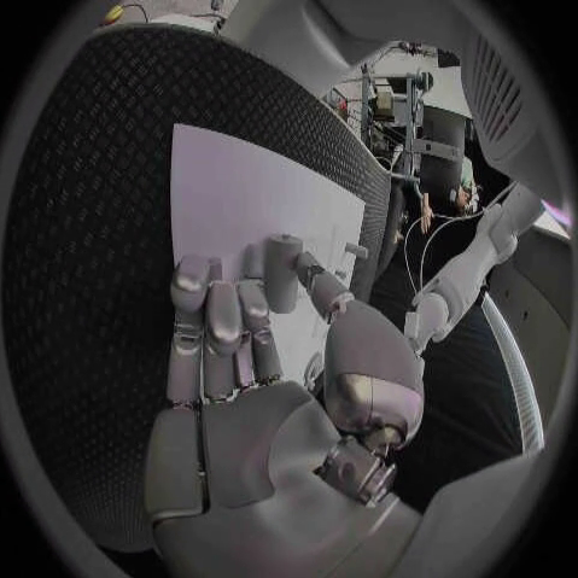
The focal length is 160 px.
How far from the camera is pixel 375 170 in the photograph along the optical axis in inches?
14.22

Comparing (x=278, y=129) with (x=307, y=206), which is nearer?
(x=278, y=129)

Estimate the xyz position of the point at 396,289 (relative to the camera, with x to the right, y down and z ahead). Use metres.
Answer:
(1.362, 0.001, 1.788)

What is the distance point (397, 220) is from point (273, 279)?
5.153 ft

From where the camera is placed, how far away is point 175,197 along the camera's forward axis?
0.264 ft

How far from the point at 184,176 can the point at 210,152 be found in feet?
0.077

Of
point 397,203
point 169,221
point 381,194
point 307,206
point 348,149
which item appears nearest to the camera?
point 169,221

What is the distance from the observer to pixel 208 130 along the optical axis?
8.1 cm

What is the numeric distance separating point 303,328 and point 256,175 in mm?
197

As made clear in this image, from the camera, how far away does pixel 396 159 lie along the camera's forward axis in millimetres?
1172

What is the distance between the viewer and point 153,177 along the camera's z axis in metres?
0.069

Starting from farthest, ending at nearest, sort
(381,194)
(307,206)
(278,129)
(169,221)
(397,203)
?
(397,203), (381,194), (307,206), (278,129), (169,221)

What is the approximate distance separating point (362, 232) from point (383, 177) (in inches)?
8.51

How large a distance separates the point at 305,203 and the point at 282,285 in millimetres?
85

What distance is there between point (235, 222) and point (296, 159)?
0.289 feet

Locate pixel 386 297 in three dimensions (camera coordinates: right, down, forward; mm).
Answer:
(1136, 79, 1680)

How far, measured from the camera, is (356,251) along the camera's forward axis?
0.275 m

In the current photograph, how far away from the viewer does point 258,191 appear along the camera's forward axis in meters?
0.127

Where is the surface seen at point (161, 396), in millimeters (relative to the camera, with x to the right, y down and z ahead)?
(-115, 78, 105)

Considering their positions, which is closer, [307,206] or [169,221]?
[169,221]

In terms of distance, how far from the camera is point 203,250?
106mm

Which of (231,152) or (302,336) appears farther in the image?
(302,336)

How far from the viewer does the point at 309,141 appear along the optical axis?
15.5 cm
